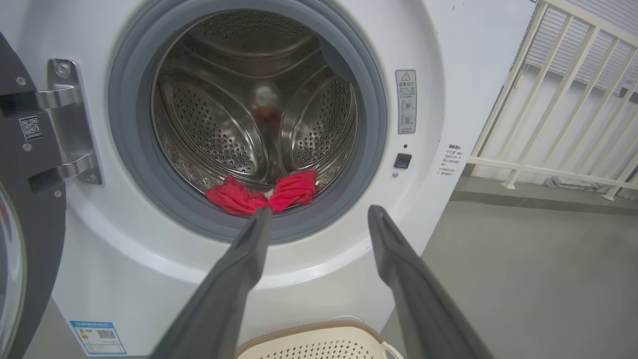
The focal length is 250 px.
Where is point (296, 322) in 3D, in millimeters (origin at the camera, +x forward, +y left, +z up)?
(462, 42, -282)

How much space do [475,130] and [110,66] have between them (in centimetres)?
44.3

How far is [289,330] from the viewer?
427mm

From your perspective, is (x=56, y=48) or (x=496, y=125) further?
(x=496, y=125)

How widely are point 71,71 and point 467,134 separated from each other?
0.47 m

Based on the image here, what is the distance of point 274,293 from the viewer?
1.350 ft

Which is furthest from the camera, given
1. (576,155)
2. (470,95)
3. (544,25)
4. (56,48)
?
(576,155)

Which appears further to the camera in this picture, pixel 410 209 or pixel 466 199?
pixel 466 199

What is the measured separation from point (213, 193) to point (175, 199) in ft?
0.26

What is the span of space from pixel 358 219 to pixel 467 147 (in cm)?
19.1

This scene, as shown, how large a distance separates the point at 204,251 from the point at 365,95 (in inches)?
12.64

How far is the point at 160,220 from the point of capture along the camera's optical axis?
33.0cm

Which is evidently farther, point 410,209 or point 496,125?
point 496,125

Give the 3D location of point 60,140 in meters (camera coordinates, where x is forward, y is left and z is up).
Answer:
(0.243, 0.271, 0.036)

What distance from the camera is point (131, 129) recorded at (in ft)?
0.89

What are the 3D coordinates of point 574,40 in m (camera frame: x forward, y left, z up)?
(1.158, -1.310, 0.689)

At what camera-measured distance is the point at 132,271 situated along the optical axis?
13.39 inches

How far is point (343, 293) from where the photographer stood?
0.45 meters

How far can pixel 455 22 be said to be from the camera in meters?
0.26

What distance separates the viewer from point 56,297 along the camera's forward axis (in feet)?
1.13

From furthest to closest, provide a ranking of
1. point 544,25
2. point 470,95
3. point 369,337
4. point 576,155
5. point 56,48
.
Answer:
point 576,155 → point 544,25 → point 369,337 → point 470,95 → point 56,48

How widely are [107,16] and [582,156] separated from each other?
7.729 feet

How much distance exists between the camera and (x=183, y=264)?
368mm
